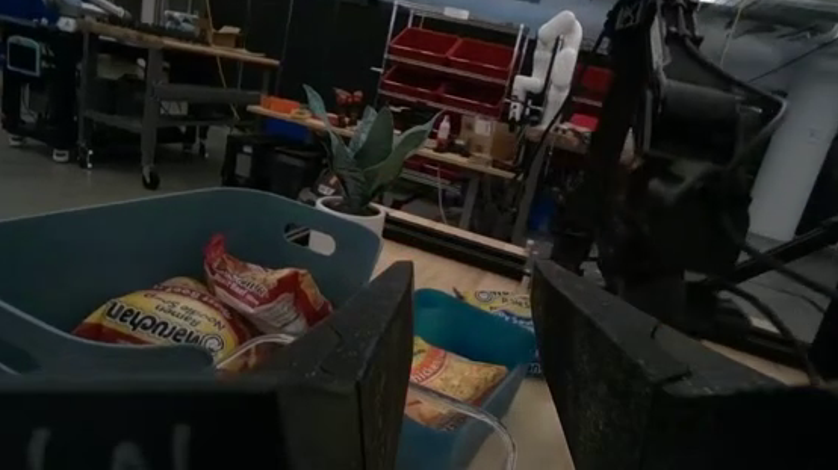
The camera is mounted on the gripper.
(1) how far ahead along the gripper direction is the larger teal bin located at (41, 266)
Solution: 7.9in
(2) Sideways move to line up with the larger teal bin located at (41, 266), please.
Solution: left: 11.1in
(3) To line the tool tip up with the small teal bin located at (457, 327), do you move up or down in the image?
Solution: down
(4) How far does the hand have to reach forward to get level with the small teal bin located at (457, 327)?
Solution: 11.1in
